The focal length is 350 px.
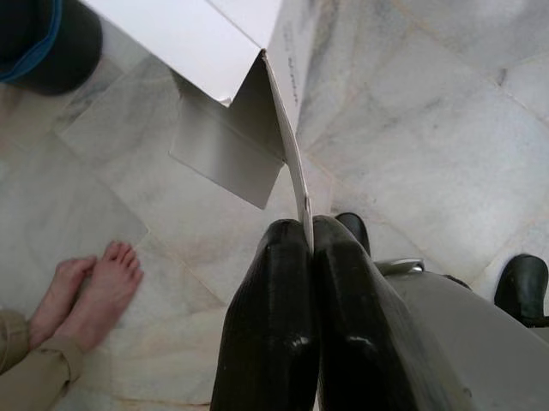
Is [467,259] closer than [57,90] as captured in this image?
Yes

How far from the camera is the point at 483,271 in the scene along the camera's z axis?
2.050 ft

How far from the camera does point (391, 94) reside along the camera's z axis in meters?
0.648

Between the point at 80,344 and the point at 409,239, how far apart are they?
0.647m

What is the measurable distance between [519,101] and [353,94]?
0.297 m

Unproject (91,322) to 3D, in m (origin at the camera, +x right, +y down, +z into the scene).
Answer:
(-0.357, 0.229, 0.676)

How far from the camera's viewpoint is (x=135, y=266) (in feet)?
2.336

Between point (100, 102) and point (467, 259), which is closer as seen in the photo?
point (467, 259)

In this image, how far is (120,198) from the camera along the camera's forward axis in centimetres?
72.5

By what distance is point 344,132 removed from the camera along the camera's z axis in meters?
0.656

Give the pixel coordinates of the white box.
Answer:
(225,51)

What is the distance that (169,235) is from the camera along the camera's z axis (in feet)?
2.319

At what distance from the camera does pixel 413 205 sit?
0.642 meters

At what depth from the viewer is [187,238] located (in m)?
0.701

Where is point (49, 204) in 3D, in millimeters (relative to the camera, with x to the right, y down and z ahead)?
(-498, -1, 766)

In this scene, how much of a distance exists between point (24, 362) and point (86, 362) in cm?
17.8

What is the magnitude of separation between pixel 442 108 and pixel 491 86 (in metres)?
0.097

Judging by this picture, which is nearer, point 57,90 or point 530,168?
point 530,168
